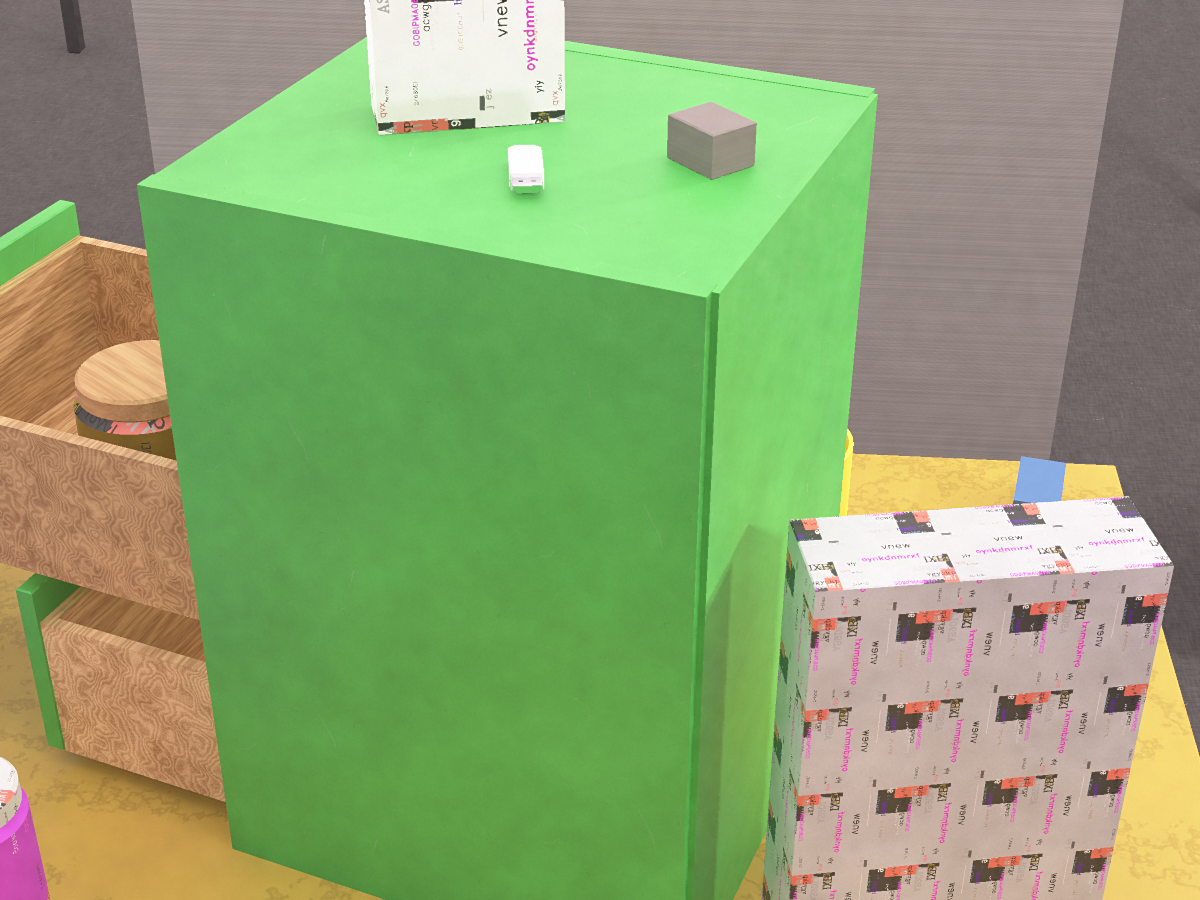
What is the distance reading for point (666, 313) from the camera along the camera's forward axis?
2.616ft

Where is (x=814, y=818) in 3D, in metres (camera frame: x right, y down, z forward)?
(0.112, 0.192, 0.950)

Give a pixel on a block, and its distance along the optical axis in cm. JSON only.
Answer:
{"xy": [711, 140], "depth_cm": 87.8}

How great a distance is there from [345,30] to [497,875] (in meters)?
0.90

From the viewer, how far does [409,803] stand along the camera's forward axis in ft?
3.38

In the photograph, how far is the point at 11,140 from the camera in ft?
12.83

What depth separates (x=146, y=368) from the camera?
1.09 m

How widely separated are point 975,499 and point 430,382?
69.1 centimetres

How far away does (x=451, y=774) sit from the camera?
100.5 centimetres

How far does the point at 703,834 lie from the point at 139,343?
0.45 meters

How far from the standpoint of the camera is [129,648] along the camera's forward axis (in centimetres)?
109.7

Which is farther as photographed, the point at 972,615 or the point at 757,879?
the point at 757,879

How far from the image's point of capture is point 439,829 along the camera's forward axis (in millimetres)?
1032

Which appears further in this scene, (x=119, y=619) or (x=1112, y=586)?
(x=119, y=619)

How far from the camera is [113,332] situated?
4.167 feet

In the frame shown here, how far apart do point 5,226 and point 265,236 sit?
9.480 feet

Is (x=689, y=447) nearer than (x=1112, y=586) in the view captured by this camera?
Yes

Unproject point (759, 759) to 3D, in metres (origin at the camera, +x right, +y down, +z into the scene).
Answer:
(0.093, 0.181, 1.069)
